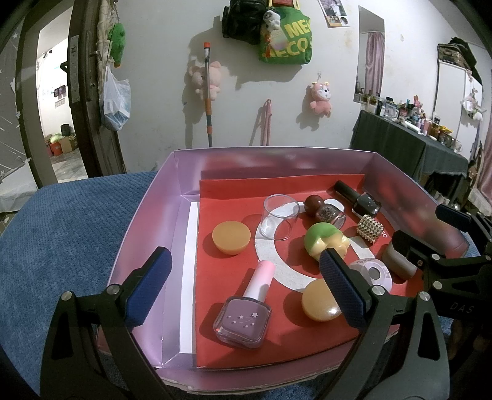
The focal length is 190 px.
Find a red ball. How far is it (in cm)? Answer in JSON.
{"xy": [313, 202], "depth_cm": 21.8}
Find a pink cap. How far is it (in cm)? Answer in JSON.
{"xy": [257, 289], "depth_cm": 13.3}
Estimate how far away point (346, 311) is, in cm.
6.7
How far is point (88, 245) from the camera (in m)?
0.170
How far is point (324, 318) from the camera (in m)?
0.111
